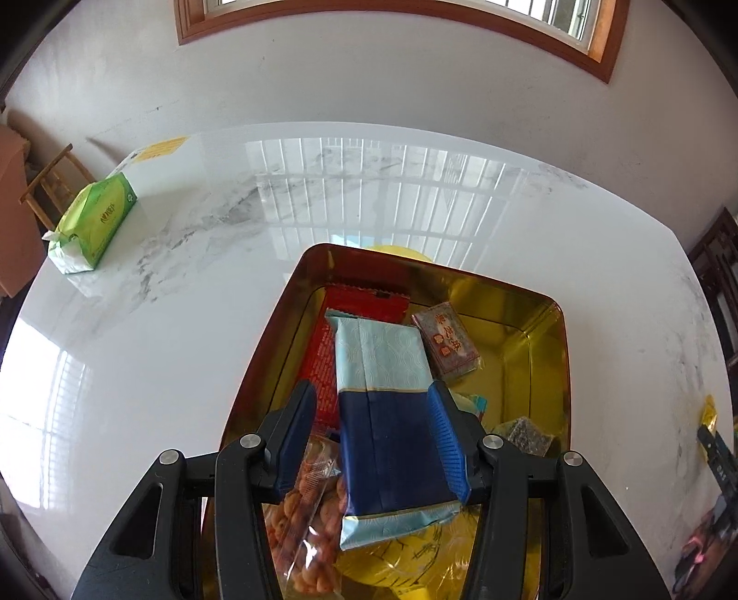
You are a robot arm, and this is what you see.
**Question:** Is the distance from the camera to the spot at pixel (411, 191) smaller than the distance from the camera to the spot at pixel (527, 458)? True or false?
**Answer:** false

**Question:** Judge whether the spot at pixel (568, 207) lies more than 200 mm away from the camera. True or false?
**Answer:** true

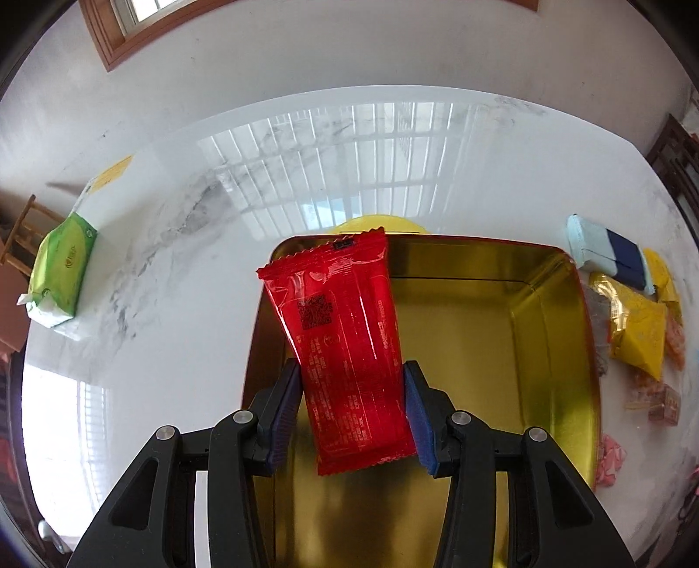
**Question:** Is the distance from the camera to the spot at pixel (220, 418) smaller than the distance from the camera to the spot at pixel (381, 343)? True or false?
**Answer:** false

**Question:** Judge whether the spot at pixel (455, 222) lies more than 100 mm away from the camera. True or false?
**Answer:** true

